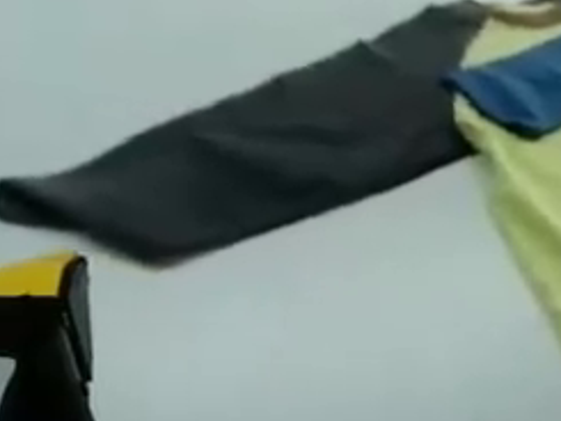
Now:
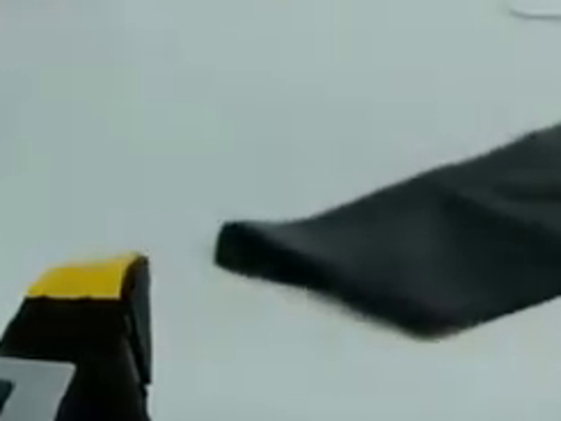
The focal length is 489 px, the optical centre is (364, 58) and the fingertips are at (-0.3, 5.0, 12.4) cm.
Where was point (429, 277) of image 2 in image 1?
[168, 215]
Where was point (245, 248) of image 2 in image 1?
[14, 201]
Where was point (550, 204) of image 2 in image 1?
[292, 140]
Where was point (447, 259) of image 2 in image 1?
[189, 198]
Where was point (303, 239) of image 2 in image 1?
[62, 189]
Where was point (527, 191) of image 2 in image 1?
[268, 128]
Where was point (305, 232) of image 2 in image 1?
[65, 182]
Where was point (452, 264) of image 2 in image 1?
[192, 202]
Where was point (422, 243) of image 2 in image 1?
[166, 185]
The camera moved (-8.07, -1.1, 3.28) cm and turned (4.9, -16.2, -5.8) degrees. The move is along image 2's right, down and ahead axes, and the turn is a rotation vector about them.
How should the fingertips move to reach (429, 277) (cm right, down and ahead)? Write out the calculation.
Match in image 1: (168, 215)
Lens distortion: too large to triangulate
Estimated depth: about 23.1 cm
Right of the camera: about 3.3 cm
Down from the camera: about 11.3 cm
Offset = (right, down, depth) - fingertips = (3.3, 11.3, 23.1) - (-0.3, 5.0, 12.4) = (3.6, 6.3, 10.7) cm
Would the fingertips close on that exact spot? no
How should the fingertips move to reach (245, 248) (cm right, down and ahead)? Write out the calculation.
Match in image 1: (14, 201)
Lens distortion: too large to triangulate
Estimated depth: about 24.3 cm
Right of the camera: about -6.4 cm
Down from the camera: about 10.2 cm
Offset = (right, down, depth) - fingertips = (-6.4, 10.2, 24.3) - (-0.3, 5.0, 12.4) = (-6.1, 5.2, 11.9) cm
Would the fingertips close on that exact spot? no
